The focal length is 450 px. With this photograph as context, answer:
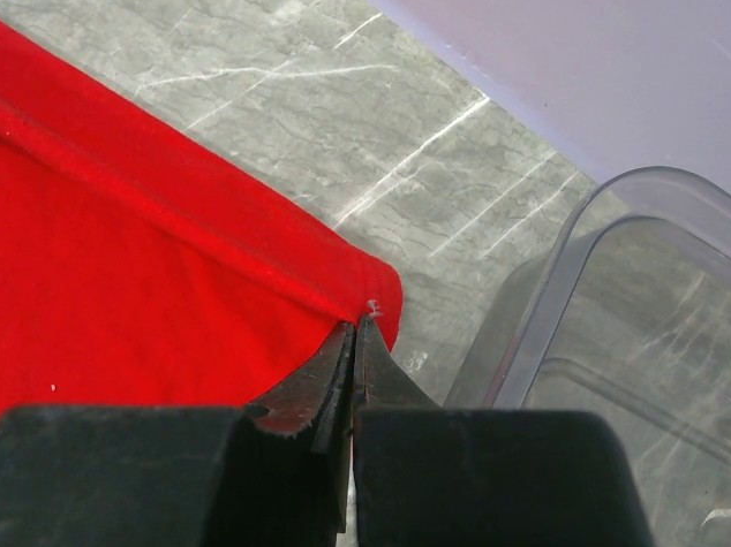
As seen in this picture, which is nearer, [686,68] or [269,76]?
[686,68]

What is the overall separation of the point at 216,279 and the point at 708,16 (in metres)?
0.21

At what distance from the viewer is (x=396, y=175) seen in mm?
221

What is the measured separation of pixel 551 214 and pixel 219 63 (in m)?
0.18

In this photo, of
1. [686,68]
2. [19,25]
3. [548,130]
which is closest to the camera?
[686,68]

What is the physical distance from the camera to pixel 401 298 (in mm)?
217

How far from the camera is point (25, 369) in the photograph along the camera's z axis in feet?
0.62

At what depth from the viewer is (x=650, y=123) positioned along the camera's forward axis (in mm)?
200

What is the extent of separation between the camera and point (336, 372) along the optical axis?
9.7 centimetres

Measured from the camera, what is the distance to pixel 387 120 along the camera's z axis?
222 mm

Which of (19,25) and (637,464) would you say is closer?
(19,25)

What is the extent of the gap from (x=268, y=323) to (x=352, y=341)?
0.10 metres

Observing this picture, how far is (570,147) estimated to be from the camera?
240 mm

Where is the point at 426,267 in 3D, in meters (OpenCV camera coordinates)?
(0.030, -0.003, 0.222)

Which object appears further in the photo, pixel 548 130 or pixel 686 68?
pixel 548 130

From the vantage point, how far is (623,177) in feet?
0.47

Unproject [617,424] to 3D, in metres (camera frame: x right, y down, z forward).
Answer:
(0.135, 0.081, 0.239)

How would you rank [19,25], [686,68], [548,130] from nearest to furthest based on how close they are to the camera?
[686,68]
[19,25]
[548,130]

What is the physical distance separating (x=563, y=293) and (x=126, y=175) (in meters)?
0.18

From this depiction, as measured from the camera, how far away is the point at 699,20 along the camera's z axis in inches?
5.96

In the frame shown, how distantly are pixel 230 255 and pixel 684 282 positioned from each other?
24.6 centimetres

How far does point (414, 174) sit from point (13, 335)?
189mm

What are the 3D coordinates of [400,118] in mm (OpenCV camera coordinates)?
(17, -77, 223)
